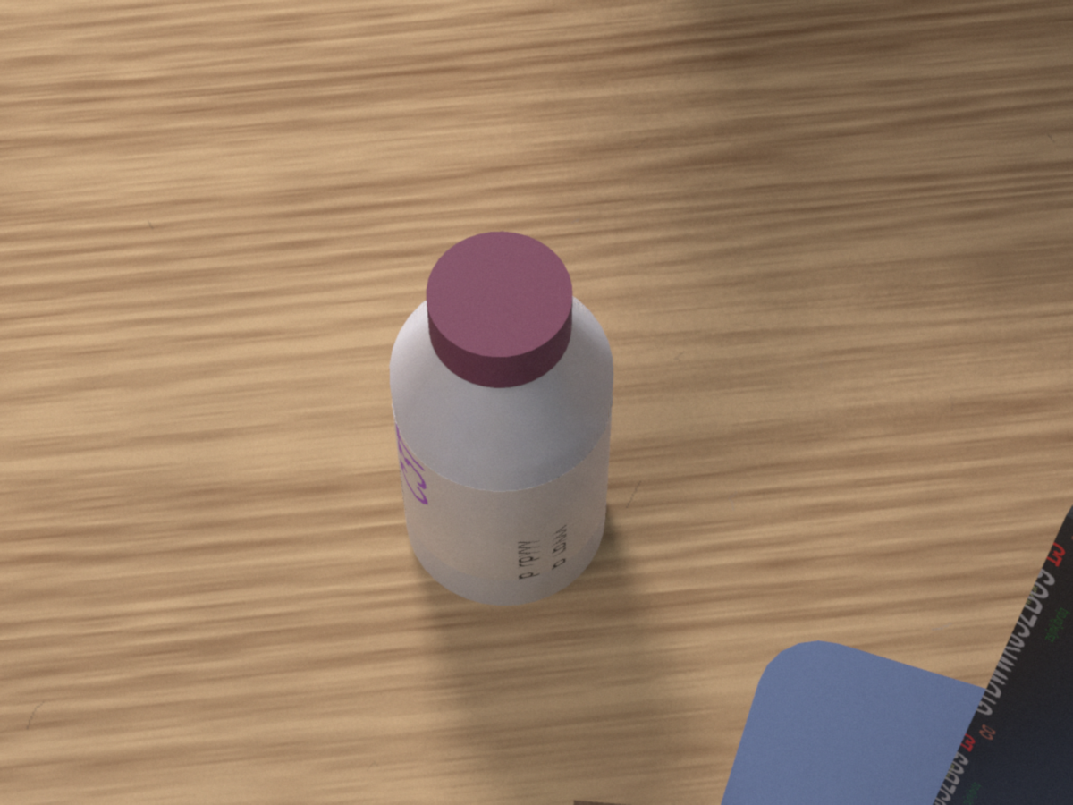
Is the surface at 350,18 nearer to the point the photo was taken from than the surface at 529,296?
no
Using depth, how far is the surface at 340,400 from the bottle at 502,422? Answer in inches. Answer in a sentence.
In the real scene, the surface at 340,400 and the bottle at 502,422 are separated by 4.1 in, point to point.
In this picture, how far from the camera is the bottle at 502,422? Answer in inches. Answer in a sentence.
In this image, the depth of the bottle at 502,422 is roughly 19.0 in.
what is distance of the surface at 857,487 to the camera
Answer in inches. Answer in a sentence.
Along the camera's viewing axis, the surface at 857,487 is 22.4 in out.
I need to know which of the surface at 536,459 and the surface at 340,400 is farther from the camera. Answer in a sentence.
Checking the surface at 536,459 against the surface at 340,400, the farther from the camera turns out to be the surface at 340,400.
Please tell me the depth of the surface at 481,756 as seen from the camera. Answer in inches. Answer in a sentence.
The image puts the surface at 481,756 at a depth of 21.1 in.
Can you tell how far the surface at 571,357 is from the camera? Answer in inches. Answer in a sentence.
The surface at 571,357 sits 19.1 in from the camera.
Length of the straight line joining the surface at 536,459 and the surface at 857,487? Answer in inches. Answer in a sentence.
Between the surface at 536,459 and the surface at 857,487, the distance is 4.4 in.
